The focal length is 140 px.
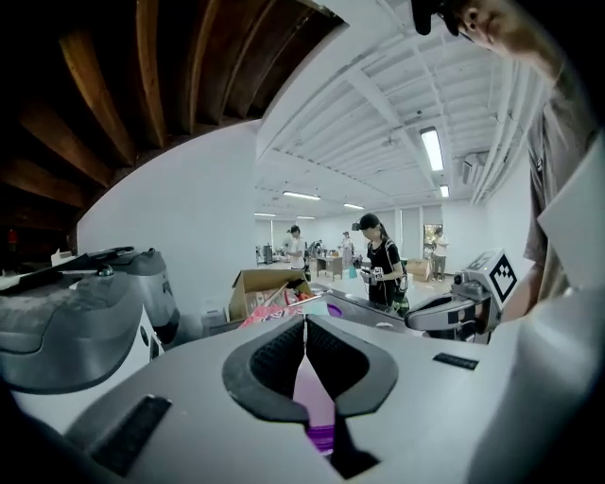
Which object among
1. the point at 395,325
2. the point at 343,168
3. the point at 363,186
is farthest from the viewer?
the point at 363,186

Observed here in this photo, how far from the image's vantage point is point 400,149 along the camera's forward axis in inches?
72.78

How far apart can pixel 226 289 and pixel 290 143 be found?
227.4cm

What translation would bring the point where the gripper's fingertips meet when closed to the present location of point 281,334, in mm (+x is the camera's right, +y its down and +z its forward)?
(-21, 4, -28)

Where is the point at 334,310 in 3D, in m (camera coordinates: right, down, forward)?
(0.130, 0.265, 0.533)

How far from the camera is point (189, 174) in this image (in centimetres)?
97.9

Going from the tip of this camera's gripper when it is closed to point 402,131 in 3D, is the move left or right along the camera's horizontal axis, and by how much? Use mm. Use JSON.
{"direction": "right", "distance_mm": 1212}

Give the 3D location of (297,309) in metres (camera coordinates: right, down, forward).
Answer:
(-0.014, 0.201, 0.416)

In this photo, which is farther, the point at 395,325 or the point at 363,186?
the point at 363,186

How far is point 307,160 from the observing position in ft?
8.41

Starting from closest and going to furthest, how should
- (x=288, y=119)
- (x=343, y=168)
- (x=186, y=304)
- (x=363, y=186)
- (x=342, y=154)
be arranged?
(x=186, y=304) → (x=288, y=119) → (x=342, y=154) → (x=343, y=168) → (x=363, y=186)

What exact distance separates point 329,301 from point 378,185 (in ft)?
13.33

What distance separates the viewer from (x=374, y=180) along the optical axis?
128.73 inches

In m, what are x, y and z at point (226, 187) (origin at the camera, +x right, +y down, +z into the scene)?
(-0.715, -0.541, 1.209)

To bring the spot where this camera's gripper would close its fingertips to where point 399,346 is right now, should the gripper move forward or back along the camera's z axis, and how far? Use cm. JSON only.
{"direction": "back", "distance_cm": 6.1}

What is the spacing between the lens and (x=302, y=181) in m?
3.44

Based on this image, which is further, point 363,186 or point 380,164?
point 363,186

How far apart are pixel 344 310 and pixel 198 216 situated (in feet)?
4.27

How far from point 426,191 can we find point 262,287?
4.98 m

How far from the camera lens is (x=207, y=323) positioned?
0.77 metres

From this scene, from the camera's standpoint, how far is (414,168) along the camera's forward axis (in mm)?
2313

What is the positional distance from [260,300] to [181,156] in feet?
4.57

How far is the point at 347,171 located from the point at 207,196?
2.93 m

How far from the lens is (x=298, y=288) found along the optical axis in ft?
3.90

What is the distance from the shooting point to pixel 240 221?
4.372ft

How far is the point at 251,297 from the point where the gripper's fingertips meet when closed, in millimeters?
951
